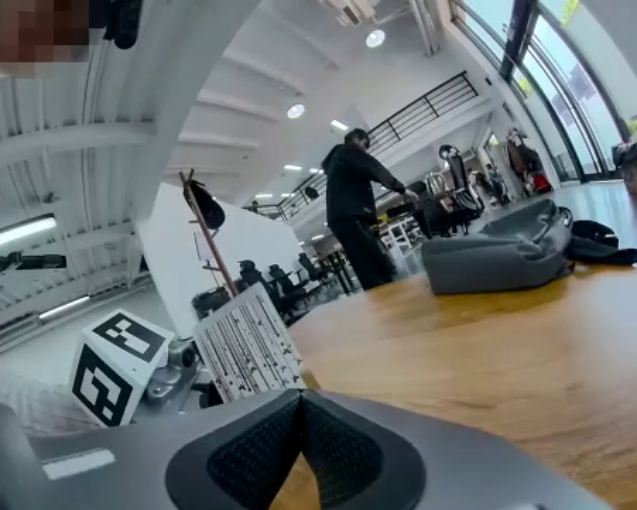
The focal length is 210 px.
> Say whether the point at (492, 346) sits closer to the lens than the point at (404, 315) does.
yes
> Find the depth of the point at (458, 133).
It's 16.3 ft away.
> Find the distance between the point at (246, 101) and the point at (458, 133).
Roughly 18.3 ft in a straight line.
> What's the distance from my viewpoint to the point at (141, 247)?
Approximately 8.0 ft.
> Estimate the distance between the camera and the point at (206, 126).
15.2 ft.
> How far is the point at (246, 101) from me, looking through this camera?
Roughly 15.5 ft.
